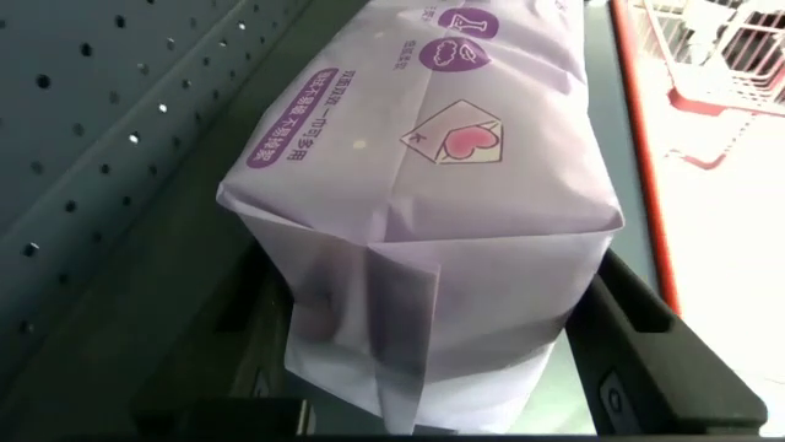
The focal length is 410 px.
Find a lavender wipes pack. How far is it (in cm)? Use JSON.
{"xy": [415, 189], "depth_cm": 8.0}
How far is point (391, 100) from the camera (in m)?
0.099
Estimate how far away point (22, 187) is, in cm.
16.1
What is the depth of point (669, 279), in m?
0.212
